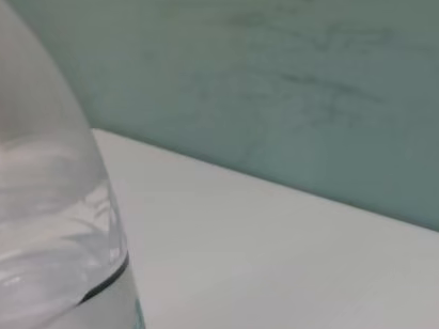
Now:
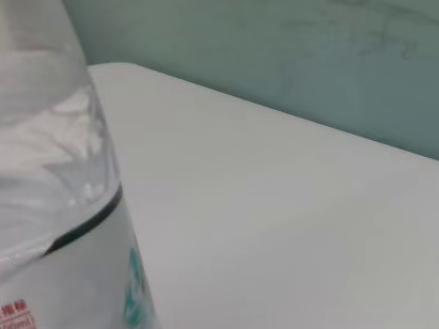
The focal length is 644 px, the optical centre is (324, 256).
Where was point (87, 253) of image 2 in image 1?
[107, 302]
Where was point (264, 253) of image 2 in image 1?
[229, 303]
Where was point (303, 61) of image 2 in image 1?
[260, 128]
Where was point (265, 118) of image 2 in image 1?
[226, 178]
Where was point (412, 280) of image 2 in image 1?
[362, 322]
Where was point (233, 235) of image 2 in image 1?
[200, 287]
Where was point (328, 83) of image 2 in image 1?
[283, 148]
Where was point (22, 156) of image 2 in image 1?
[65, 233]
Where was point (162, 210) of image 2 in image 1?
[134, 266]
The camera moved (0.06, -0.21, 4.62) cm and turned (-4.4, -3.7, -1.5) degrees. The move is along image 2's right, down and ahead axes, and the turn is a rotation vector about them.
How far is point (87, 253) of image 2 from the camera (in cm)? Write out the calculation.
Match in image 1: (107, 302)
Lens distortion: small
Without the rotation = (107, 302) rotated by (4.4, 3.7, 1.5) degrees = (152, 247)
Parallax in x = 152 − 87 = 65 px
Pixels from centre = 152 − 324 = -172 px
Depth = (focal length × move right − pixels from centre × move ahead) ÷ parallax = (644 × 0.06 − (-172) × 4.62) ÷ 65 = (38.64 − (-794.64)) ÷ 65 = 833.28 ÷ 65 = 12.8 cm
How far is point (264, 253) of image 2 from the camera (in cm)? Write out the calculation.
Match in image 1: (229, 303)
Lens distortion: small
Without the rotation = (229, 303) rotated by (4.4, 3.7, 1.5) degrees = (271, 251)
Parallax in x = 271 − 264 = 7 px, too small to triangulate
Depth by eye ≈ 37.0 cm
